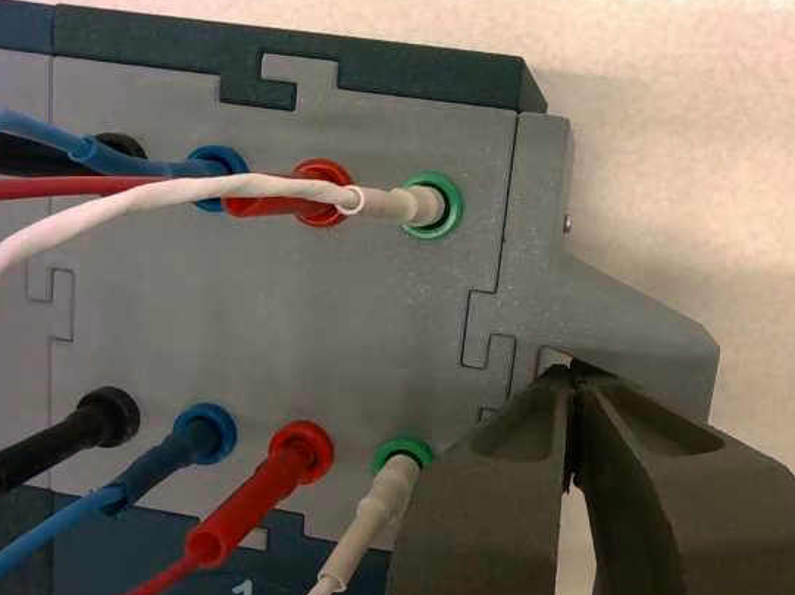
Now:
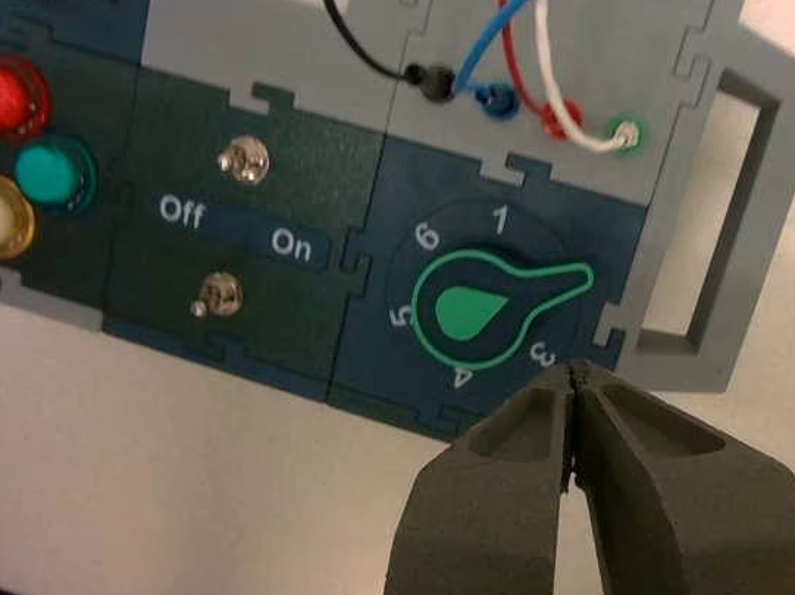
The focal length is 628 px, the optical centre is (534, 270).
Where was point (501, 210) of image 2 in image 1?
[244, 586]
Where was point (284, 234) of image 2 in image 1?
out of view
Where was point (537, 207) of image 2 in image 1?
[294, 573]
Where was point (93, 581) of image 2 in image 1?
out of view
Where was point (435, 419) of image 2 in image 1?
out of view
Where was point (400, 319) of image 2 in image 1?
out of view
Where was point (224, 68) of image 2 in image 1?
out of view
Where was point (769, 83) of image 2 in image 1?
[618, 360]
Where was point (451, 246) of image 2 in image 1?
out of view
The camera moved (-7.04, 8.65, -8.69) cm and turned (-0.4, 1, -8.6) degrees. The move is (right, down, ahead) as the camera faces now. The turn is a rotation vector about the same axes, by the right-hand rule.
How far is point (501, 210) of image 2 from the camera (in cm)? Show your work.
Match in image 1: (244, 586)
Lens distortion: small
Without the rotation = (244, 586) rotated by (0.4, -1, 8.6) degrees = (188, 535)
Disparity in y = 535 − 210 = 325 px
Pixels from centre = 535 − 270 = 265 px
Depth = (focal length × move down − pixels from centre × move ahead) ÷ disparity = (628 × 8.65 − 265 × (-8.69)) ÷ 325 = (5432.2 − (-2302.85)) ÷ 325 = 7735.05 ÷ 325 = 23.8 cm
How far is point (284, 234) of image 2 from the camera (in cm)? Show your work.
Match in image 1: out of view, so can't triangulate
Depth by eye ≈ 24.4 cm
